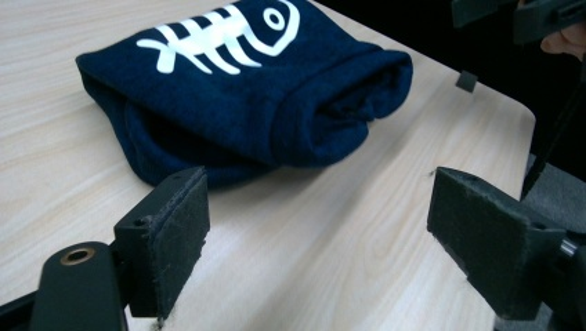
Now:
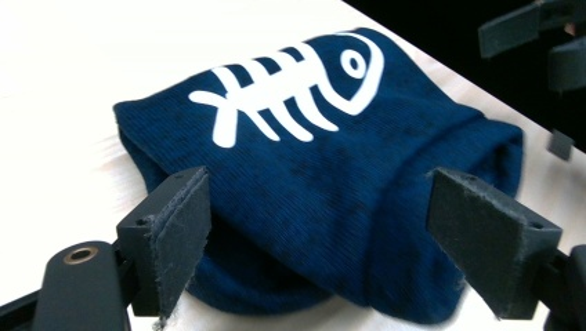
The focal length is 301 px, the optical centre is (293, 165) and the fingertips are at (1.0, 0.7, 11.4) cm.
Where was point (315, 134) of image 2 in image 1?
[242, 69]
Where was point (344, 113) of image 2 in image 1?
[267, 55]
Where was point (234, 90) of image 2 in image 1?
[173, 41]
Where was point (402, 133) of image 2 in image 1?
[310, 61]
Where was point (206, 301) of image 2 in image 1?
[149, 181]
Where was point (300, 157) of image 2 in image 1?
[229, 83]
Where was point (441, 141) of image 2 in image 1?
[341, 64]
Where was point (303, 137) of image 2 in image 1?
[232, 71]
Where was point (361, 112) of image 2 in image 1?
[280, 53]
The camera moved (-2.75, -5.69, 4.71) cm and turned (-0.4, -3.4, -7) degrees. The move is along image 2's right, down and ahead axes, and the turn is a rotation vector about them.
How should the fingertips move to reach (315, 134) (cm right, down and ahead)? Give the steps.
Match in image 1: (242, 69)
Lens distortion: small
Corrected for the turn = (242, 69) rotated by (0.4, 3.4, 7) degrees = (272, 63)
Shift in y = 63 - 134 = -71 px
Pixels from centre = 63 - 165 = -102 px
Depth = (focal length * move down - pixels from centre * move ahead) / shift = (301 * (-5.69) - (-102) * 4.71) / (-71) = (-1712.69 - (-480.42)) / (-71) = -1232.27 / (-71) = 17.4 cm
Right of the camera = (x - centre x) * depth / focal length = (315 - 293) * 17.4 / 301 = 1.3 cm
Down from the camera = (y - centre y) * depth / focal length = (134 - 165) * 17.4 / 301 = -1.8 cm
From the fingertips = (right, down, depth) - fingertips = (1.3, -1.8, 17.4) - (1.0, 0.7, 11.4) = (0.3, -2.5, 6.0) cm
Is that point where the fingertips would close? no
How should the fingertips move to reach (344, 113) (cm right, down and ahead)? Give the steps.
Match in image 1: (267, 55)
Lens distortion: small
Corrected for the turn = (267, 55) rotated by (0.4, 3.4, 7) degrees = (299, 52)
Shift in y = 52 - 113 = -61 px
Pixels from centre = 52 - 165 = -113 px
Depth = (focal length * move down - pixels from centre * move ahead) / shift = (301 * (-5.69) - (-113) * 4.71) / (-61) = (-1712.69 - (-532.23)) / (-61) = -1180.46 / (-61) = 19.4 cm
Right of the camera = (x - centre x) * depth / focal length = (344 - 293) * 19.4 / 301 = 3.3 cm
Down from the camera = (y - centre y) * depth / focal length = (113 - 165) * 19.4 / 301 = -3.4 cm
From the fingertips = (right, down, depth) - fingertips = (3.3, -3.4, 19.4) - (1.0, 0.7, 11.4) = (2.3, -4.1, 8.0) cm
Is that point where the fingertips would close? no
